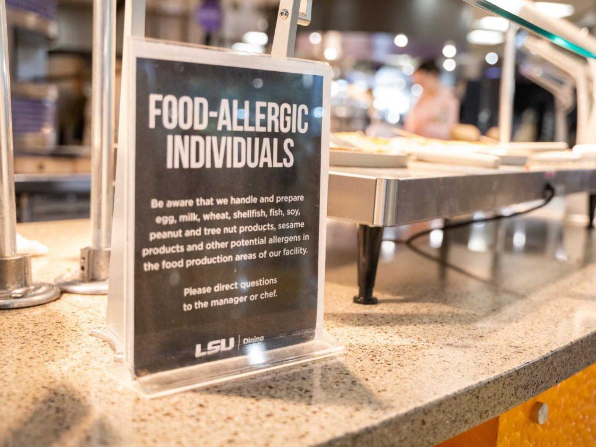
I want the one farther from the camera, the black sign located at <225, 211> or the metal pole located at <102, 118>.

the metal pole

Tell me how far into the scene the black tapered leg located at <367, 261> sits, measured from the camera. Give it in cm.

about 97.1 centimeters

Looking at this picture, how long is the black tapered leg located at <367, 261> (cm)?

about 8.8 centimeters

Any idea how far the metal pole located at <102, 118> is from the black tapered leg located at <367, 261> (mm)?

about 334 millimeters

